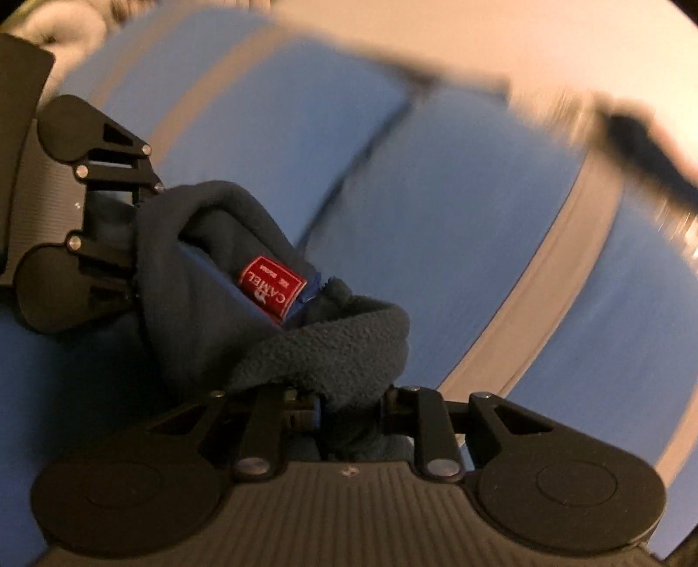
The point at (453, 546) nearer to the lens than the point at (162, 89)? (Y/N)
Y
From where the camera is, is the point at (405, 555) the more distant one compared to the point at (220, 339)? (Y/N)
N
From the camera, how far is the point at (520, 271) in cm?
about 21.4 cm
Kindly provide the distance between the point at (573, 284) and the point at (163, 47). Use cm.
about 54.3 cm
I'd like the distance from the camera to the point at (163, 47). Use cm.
about 29.4 cm
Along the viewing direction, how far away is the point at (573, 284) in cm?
about 20.1 cm
